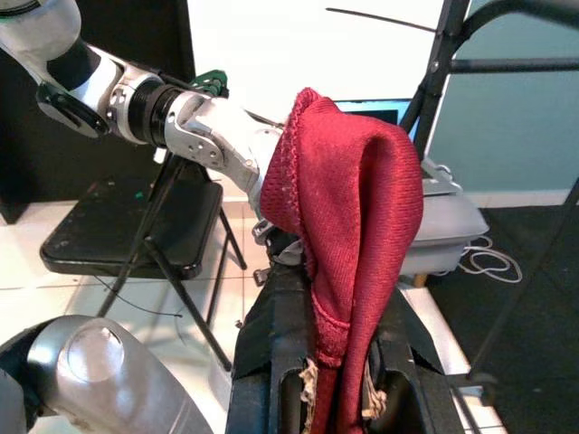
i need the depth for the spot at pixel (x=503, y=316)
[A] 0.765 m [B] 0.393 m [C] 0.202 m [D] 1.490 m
A
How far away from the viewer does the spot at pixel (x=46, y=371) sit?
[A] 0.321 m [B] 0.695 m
A
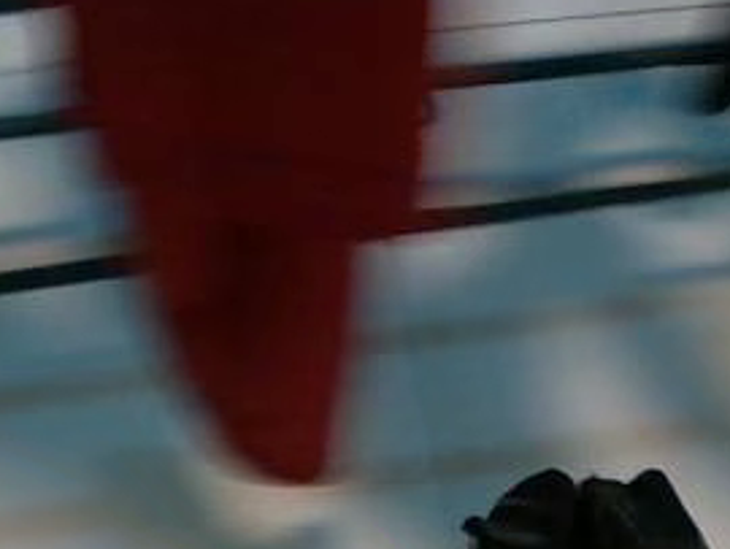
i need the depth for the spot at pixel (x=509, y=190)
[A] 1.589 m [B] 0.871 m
B
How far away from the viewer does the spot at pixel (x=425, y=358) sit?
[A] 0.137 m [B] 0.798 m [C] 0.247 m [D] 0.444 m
B
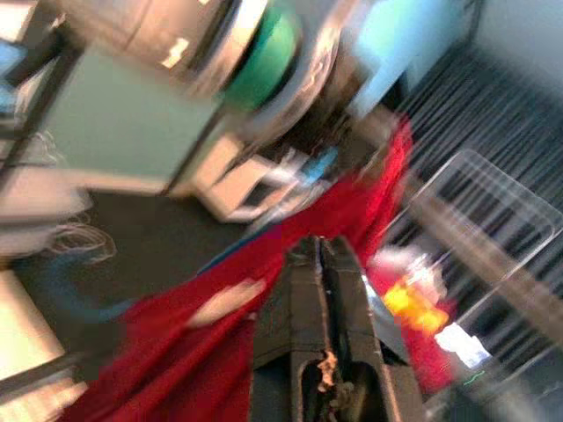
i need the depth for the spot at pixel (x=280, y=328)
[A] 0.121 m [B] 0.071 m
B
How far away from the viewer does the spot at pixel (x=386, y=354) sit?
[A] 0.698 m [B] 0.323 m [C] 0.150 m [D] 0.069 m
D
